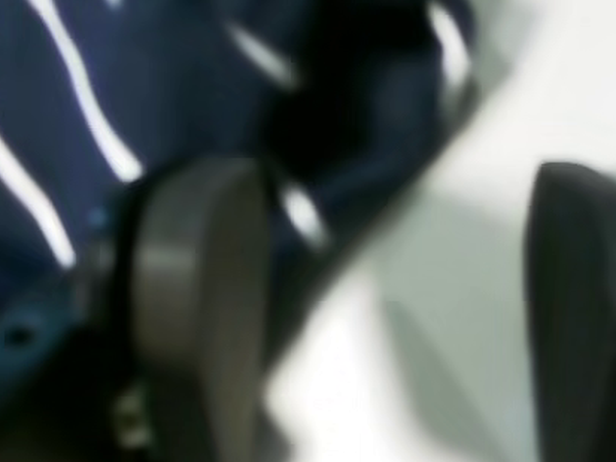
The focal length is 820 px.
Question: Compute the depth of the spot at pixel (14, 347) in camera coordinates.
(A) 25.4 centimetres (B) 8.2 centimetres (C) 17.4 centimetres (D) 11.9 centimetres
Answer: (B) 8.2 centimetres

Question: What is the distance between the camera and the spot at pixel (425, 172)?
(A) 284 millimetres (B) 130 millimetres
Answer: (B) 130 millimetres

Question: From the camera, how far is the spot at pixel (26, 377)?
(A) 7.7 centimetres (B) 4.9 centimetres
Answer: (A) 7.7 centimetres

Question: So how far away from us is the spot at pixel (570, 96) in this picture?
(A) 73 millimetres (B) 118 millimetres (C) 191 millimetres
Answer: (B) 118 millimetres

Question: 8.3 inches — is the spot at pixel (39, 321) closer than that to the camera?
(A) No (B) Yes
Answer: (B) Yes

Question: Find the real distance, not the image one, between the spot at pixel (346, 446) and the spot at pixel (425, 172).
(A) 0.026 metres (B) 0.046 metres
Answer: (B) 0.046 metres

